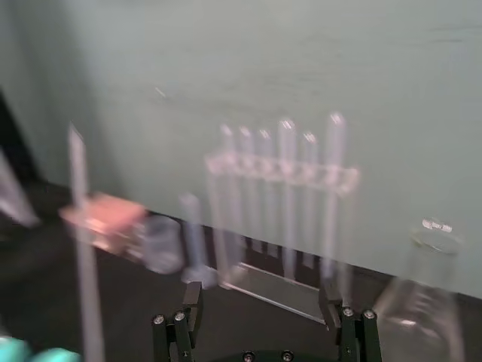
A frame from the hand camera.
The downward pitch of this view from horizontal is 26°.
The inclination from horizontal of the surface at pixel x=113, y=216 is 2°.
